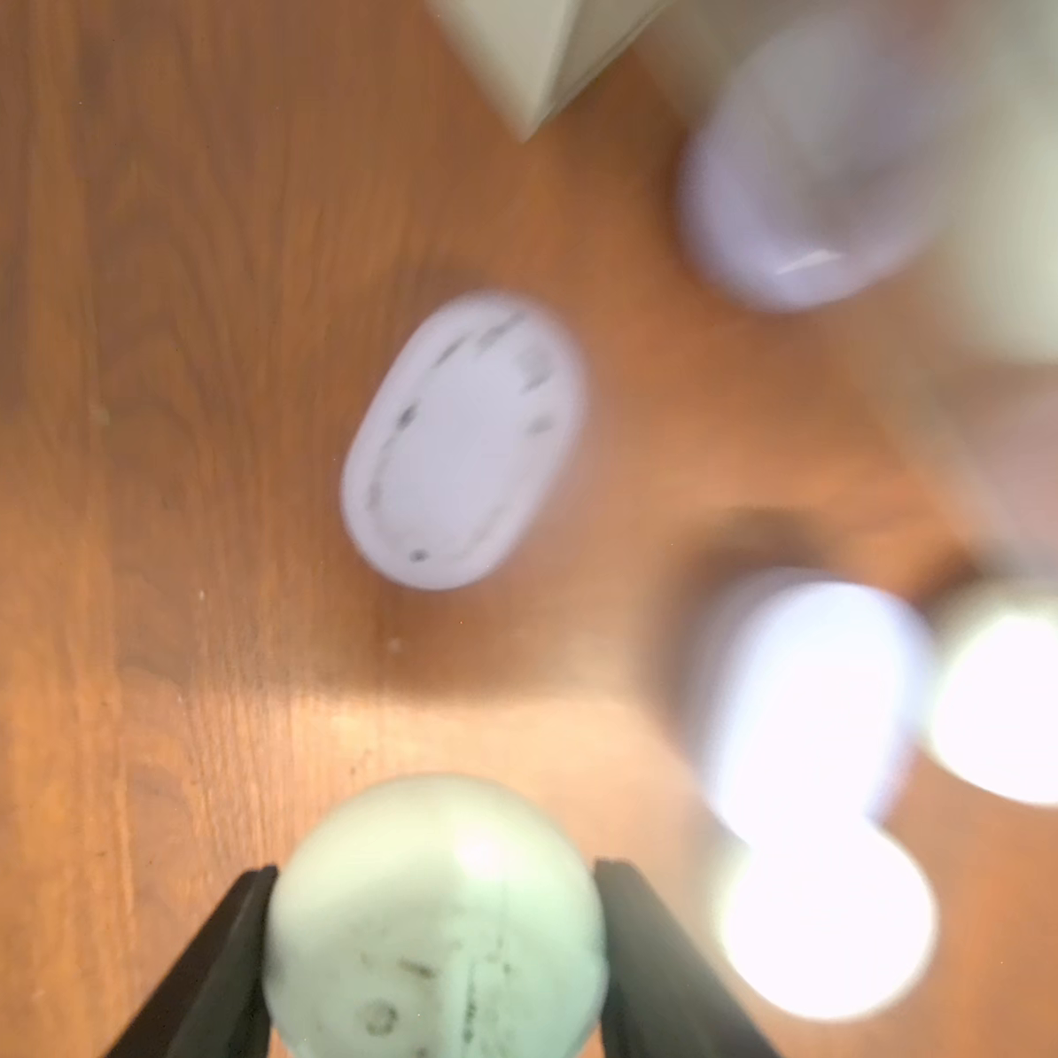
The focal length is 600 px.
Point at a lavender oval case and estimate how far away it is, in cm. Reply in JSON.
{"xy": [473, 423], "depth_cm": 11.3}
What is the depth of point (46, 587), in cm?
14.8
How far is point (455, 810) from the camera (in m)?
0.079
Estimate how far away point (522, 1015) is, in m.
0.069
